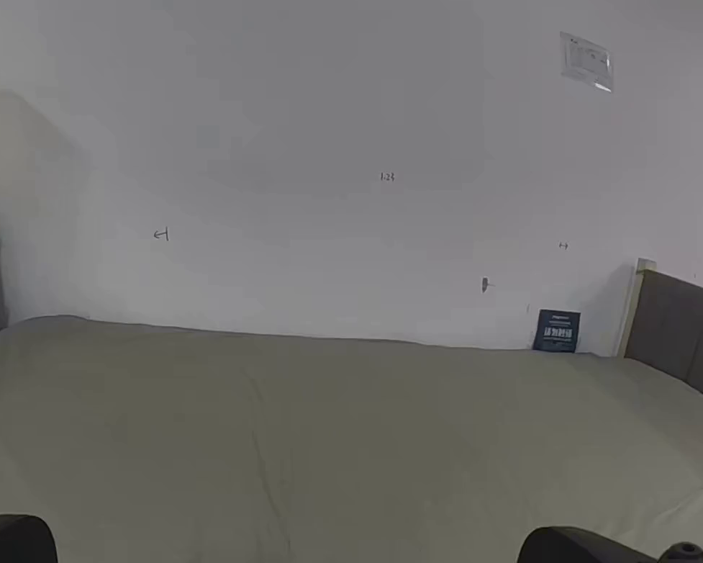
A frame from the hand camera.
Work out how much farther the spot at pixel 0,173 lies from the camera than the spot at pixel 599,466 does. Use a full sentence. How much farther the spot at pixel 0,173 is than the spot at pixel 599,466 from the camera: 40.6 cm.
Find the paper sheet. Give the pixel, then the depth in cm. 584,62, 114.7 cm
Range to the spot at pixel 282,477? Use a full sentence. Seen from the camera, the spot at pixel 282,477 lies at a depth of 51.9 cm.
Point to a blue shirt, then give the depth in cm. I'd need a view that shows the blue shirt, and this one doesn't.
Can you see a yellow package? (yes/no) no
